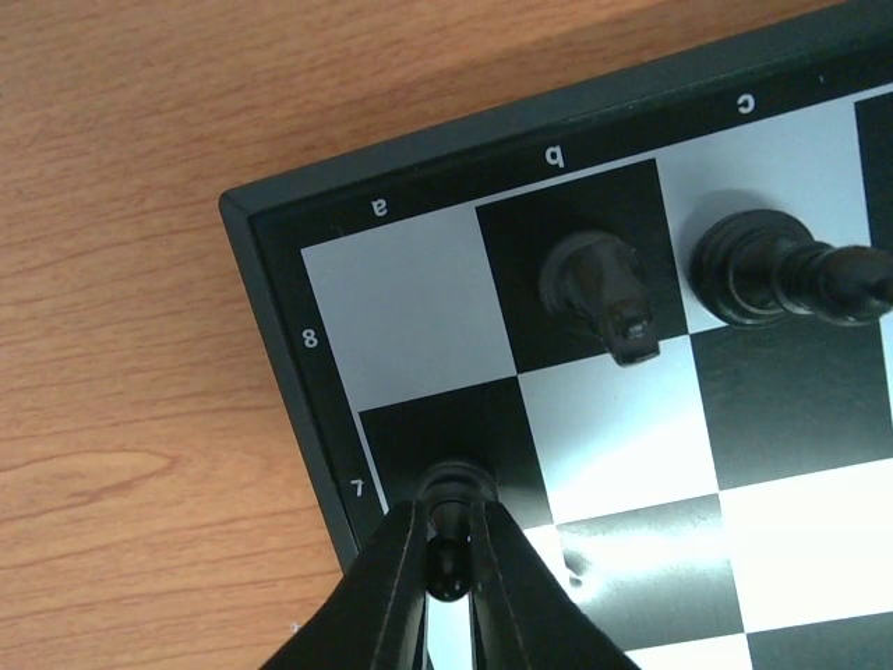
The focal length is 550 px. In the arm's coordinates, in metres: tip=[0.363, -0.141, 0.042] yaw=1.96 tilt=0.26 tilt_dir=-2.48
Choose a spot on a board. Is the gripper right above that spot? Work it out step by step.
Board: at (699, 489)
Going straight down, the gripper lands at: (449, 536)
Gap right in the image ≈ 0.046 m
Gap up in the image ≈ 0.004 m
Image right, in the arm's axes = (cos(yaw), sin(yaw)) = (cos(1.96), sin(1.96)) = (-0.379, 0.925)
Image up, in the arm's axes = (-sin(yaw), cos(yaw)) = (-0.925, -0.379)
Move = gap right × image right + gap up × image up = 0.046 × (-0.379, 0.925) + 0.004 × (-0.925, -0.379) = (-0.021, 0.041) m
Goal = tip + move = (0.363, -0.141) + (-0.021, 0.041) = (0.342, -0.100) m
Distance to move = √((-0.021)² + 0.041²) = 0.046 m
Lined up (within 0.02 m)? 0.046 ≥ 0.02, so no
